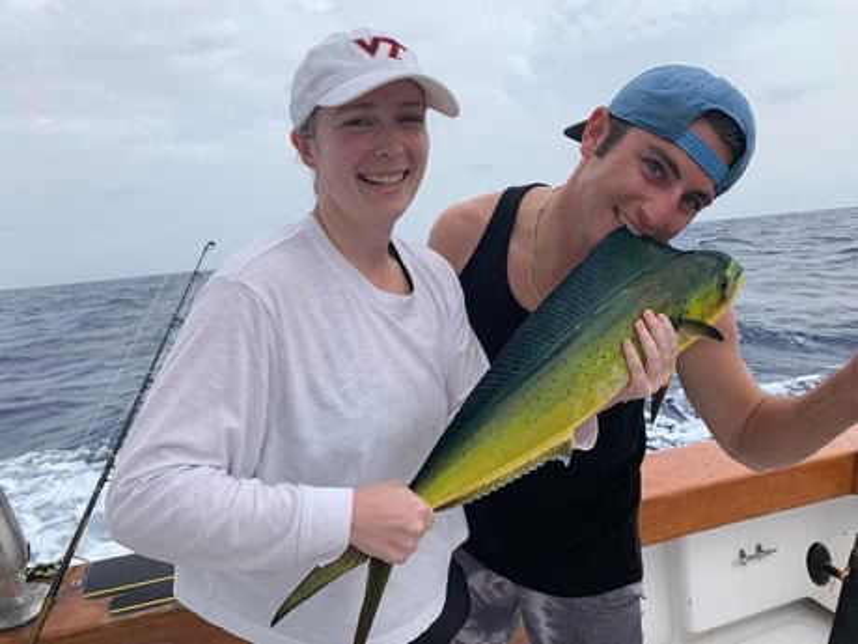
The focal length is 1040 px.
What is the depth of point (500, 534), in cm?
167.9
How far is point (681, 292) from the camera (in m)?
1.358
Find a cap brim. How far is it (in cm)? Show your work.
Pixel: (387, 77)
Edge pixels: (325, 94), (454, 96)
Size in pixels = sqrt((454 - 325)^2 + (96 - 94)^2) = 129 px
Physical size ≈ 16.3 cm
Distance from the camera = focal length * physical size / size in pixels = 1040 * 16.3 / 129 = 131.4 cm
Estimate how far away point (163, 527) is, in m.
1.114
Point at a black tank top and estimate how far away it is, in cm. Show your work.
Pixel: (556, 495)
Edge pixels: (504, 193), (586, 592)
Size in pixels = sqrt((586 - 504)^2 + (592 - 193)^2) = 407 px
Physical size ≈ 64.9 cm
Distance from the camera = focal length * physical size / size in pixels = 1040 * 64.9 / 407 = 165.8 cm
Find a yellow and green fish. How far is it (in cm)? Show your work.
Pixel: (553, 381)
Edge pixels: (273, 624), (713, 251)
Size in pixels = sqrt((713 - 273)^2 + (624 - 251)^2) = 577 px
Physical size ≈ 74.0 cm
Distance from the camera = focal length * physical size / size in pixels = 1040 * 74.0 / 577 = 133.4 cm
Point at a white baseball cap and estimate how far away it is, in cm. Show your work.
Pixel: (359, 73)
Edge pixels: (295, 75), (442, 84)
Size in pixels = sqrt((442 - 295)^2 + (84 - 75)^2) = 147 px
Physical size ≈ 18.2 cm
Distance from the camera = focal length * physical size / size in pixels = 1040 * 18.2 / 147 = 128.8 cm
